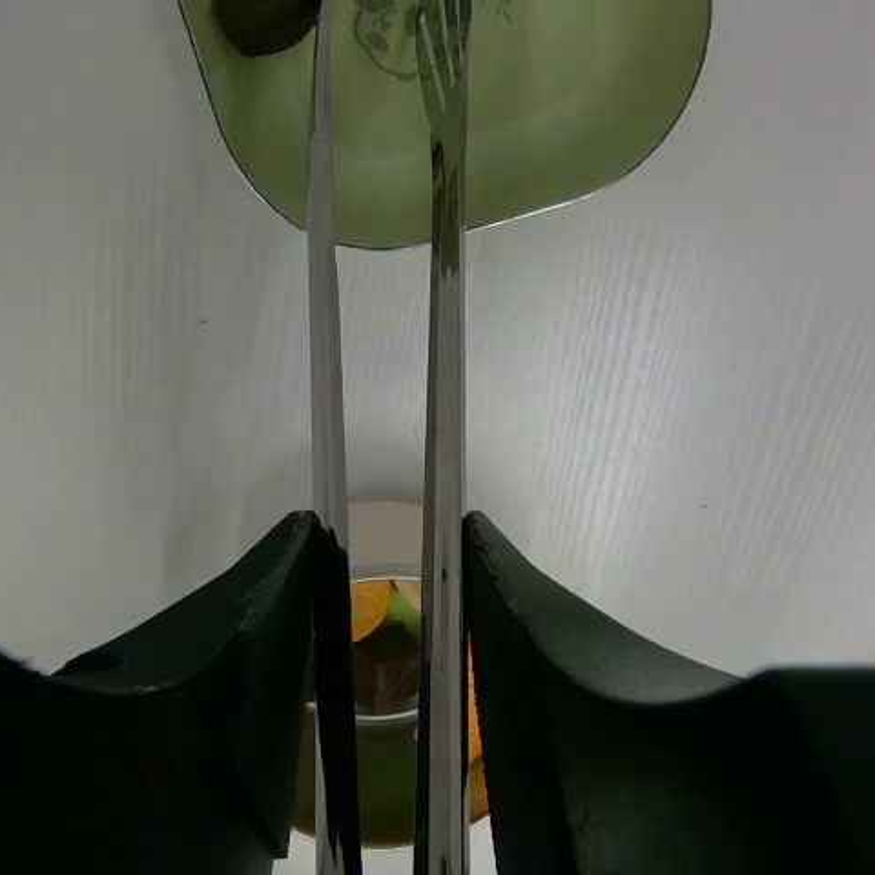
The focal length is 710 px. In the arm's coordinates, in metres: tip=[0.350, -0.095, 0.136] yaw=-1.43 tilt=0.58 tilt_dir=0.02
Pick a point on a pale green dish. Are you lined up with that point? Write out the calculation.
Pale green dish: pixel (580, 82)
Where the gripper would land: (363, 396)
Gap right in the picture ≈ 0.070 m
Gap up in the picture ≈ 0.104 m
Picture right, in the arm's axes = (cos(yaw), sin(yaw)) = (cos(-1.43), sin(-1.43)) = (0.140, -0.990)
Picture up, in the arm's axes = (-sin(yaw), cos(yaw)) = (0.990, 0.140)
Move = gap right × picture right + gap up × picture up = 0.070 × (0.140, -0.990) + 0.104 × (0.990, 0.140) = (0.113, -0.055) m
Target = tip + move = (0.350, -0.095) + (0.113, -0.055) = (0.463, -0.150) m
Distance to move = √(0.113² + (-0.055)²) = 0.126 m
Lined up (within 0.02 m)? 0.126 ≥ 0.02, so no
